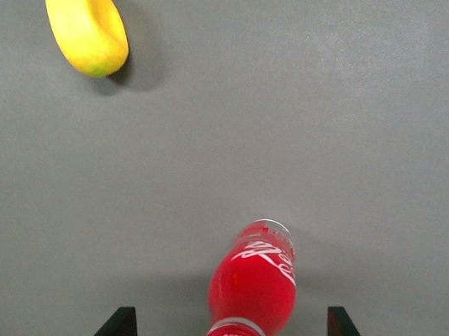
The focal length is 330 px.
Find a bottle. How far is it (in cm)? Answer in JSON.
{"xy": [252, 290], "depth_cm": 15.7}
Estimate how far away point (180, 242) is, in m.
0.306
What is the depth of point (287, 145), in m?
0.286
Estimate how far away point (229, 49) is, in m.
0.279
